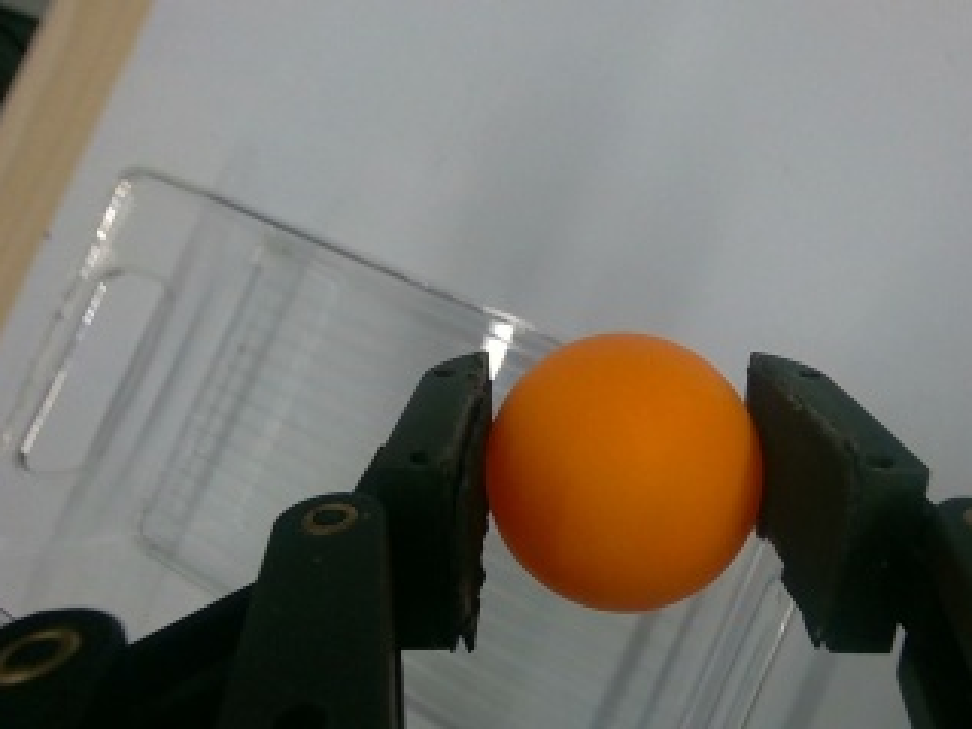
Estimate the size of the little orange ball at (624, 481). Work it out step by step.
Actual size ≈ 3.3 cm
Edges: (624, 335), (624, 609)
Size in pixels = 609 - 335 = 274 px
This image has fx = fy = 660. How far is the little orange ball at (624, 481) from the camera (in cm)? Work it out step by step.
Depth = focal length * actual size / size in pixels = 660 * 3.3 / 274 = 7.9 cm
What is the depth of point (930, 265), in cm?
23.9
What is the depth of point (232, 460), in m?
0.294
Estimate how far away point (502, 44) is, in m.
0.291
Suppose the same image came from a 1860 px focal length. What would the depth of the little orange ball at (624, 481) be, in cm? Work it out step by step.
Depth = focal length * actual size / size in pixels = 1860 * 3.3 / 274 = 22.4 cm
